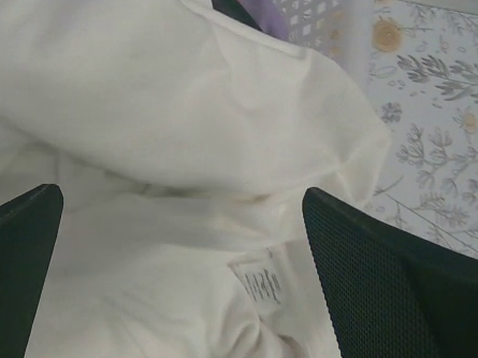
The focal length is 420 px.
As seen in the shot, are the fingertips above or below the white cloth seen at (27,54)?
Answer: The fingertips appear below the white cloth seen at (27,54) in the shot.
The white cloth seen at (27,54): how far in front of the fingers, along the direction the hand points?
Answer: 3.8 cm.
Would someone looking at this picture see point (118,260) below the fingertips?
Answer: Yes.
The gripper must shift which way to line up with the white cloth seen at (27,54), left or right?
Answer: The answer is left.
